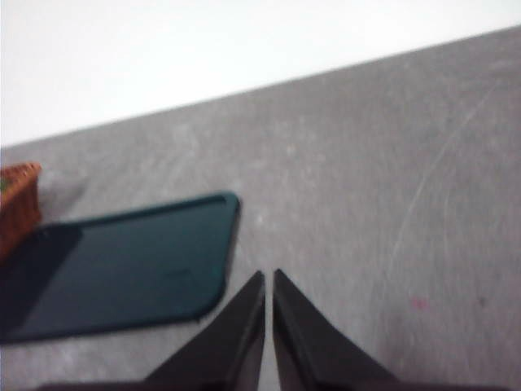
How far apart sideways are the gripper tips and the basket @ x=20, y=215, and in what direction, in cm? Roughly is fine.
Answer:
left 29 centimetres
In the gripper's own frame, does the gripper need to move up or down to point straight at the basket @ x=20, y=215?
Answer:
down
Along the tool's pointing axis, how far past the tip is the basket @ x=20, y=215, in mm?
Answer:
299 millimetres
